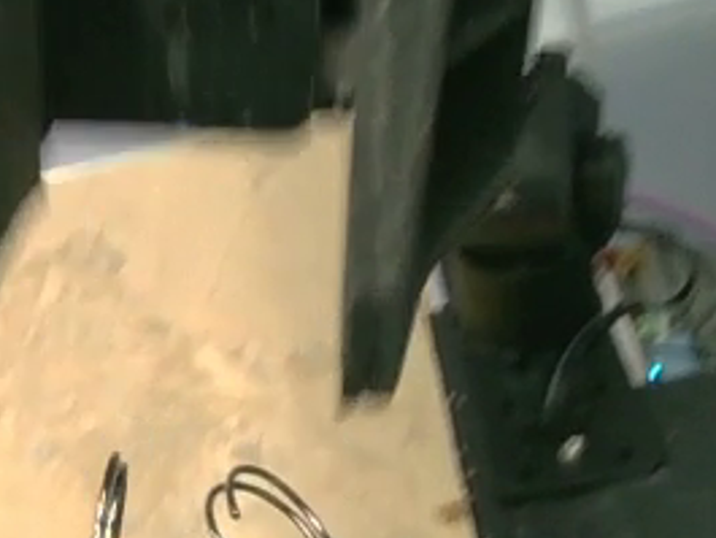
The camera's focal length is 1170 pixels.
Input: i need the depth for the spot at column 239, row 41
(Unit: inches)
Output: About 7.0 in from the camera.
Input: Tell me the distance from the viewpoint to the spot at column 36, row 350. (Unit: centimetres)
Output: About 63.9 cm.
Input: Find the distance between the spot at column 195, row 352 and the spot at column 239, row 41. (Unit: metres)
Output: They're about 0.450 m apart.
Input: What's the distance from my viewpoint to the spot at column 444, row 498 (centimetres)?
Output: About 51.8 cm from the camera.
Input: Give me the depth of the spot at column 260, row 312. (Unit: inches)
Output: 24.8 in.
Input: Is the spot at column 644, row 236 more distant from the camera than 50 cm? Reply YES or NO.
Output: YES.
